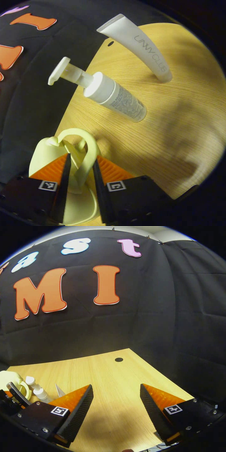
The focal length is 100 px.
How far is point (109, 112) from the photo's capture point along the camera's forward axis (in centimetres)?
33.5

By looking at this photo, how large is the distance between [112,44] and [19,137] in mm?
887

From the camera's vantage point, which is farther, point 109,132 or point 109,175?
point 109,132

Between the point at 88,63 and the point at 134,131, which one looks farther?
the point at 88,63

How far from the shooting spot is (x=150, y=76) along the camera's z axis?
25.8 cm

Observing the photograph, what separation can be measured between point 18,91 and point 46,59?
0.253m

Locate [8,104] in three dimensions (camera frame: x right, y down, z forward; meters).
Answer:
(-0.530, -0.059, 0.306)

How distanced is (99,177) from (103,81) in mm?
137

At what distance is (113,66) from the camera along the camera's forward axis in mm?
413

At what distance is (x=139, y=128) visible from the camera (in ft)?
0.776

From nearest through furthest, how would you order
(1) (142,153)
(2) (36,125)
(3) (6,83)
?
(1) (142,153) → (3) (6,83) → (2) (36,125)

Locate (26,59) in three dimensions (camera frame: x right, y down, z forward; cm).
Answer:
(-41.0, -33.1, 30.0)

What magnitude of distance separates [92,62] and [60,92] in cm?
31.8

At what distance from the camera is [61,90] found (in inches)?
20.70

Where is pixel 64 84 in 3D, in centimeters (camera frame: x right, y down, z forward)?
(-28.0, -20.0, 52.5)

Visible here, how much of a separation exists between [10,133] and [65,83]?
50.6cm

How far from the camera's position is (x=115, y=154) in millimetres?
249

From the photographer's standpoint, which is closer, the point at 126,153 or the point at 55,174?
the point at 55,174

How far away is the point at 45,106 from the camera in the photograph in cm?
48.8

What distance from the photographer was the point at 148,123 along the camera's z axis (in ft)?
0.739

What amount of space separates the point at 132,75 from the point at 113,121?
0.590 feet

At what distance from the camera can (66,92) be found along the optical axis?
1.830 ft

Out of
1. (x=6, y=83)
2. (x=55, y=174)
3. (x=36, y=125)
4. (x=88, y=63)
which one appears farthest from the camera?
(x=88, y=63)
